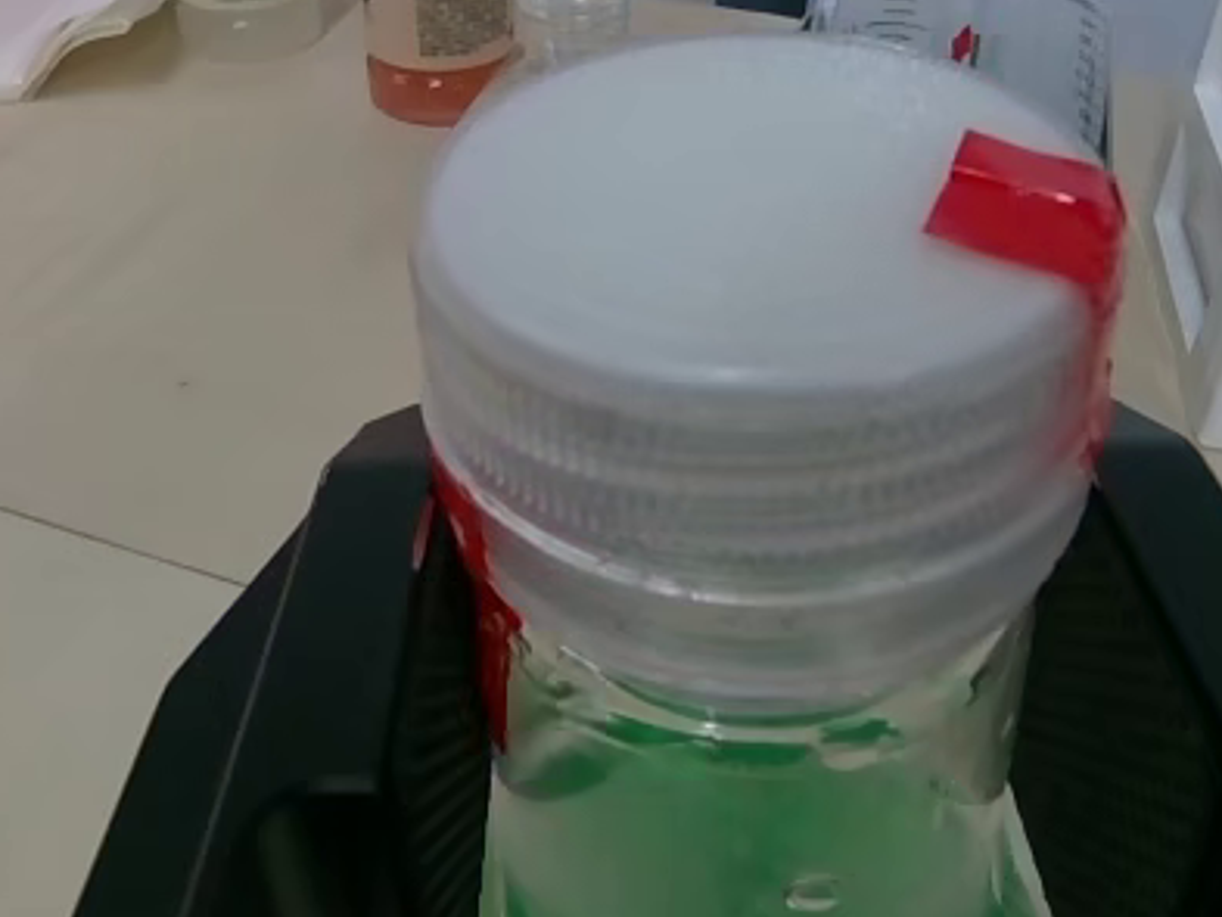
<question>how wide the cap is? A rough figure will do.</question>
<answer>34 mm</answer>
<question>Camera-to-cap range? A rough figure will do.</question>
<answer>56 mm</answer>
